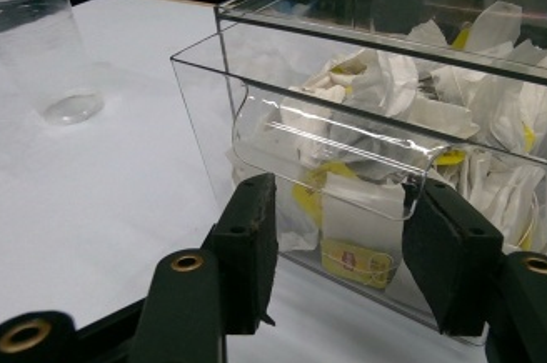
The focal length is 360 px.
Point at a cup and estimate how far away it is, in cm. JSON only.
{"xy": [40, 59], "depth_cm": 25.4}
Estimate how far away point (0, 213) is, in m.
0.22
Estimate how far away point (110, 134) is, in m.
0.28
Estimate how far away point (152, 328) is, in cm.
5.2
